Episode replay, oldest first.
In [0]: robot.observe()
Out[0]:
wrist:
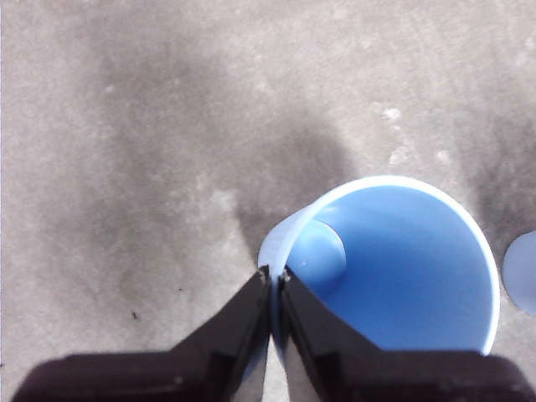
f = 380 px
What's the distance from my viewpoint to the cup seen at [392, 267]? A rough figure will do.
roughly 0.18 m

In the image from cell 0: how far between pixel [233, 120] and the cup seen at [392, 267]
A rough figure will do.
roughly 0.13 m

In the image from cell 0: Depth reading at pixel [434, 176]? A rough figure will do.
roughly 0.26 m

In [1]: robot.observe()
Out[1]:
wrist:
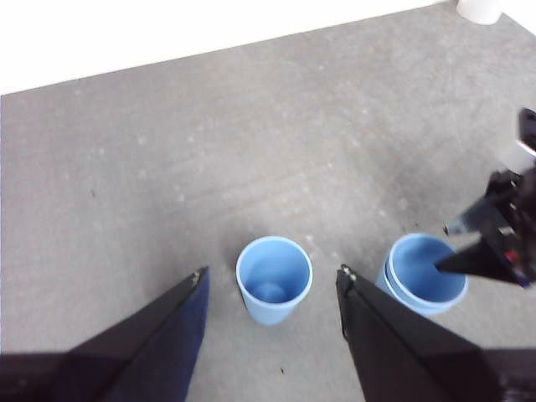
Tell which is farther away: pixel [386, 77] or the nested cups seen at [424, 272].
pixel [386, 77]

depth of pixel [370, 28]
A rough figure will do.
roughly 0.91 m

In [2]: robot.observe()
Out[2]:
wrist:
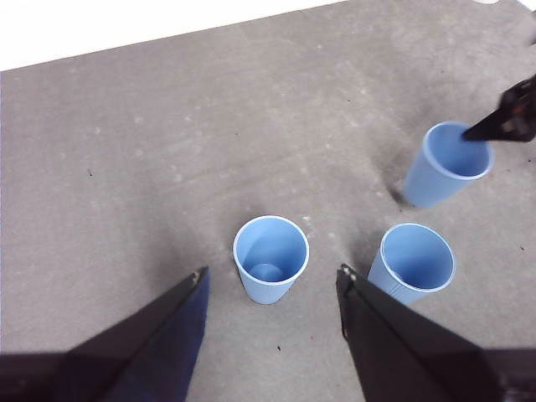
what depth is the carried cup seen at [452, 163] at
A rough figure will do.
roughly 0.54 m

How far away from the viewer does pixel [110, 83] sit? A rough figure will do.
roughly 0.69 m

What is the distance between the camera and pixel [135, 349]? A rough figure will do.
roughly 0.08 m

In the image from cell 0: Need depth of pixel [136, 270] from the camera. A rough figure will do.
roughly 0.22 m

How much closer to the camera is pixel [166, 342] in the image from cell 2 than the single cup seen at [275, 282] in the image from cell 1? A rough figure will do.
0.41 m

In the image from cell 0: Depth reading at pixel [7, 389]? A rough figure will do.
roughly 0.21 m

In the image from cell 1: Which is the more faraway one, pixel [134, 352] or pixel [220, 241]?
pixel [220, 241]

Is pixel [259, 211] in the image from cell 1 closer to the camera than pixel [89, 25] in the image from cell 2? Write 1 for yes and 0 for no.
1

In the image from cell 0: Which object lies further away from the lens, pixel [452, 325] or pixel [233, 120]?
pixel [233, 120]

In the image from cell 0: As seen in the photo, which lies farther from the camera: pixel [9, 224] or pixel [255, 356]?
pixel [9, 224]

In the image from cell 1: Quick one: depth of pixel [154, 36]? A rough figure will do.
roughly 0.74 m

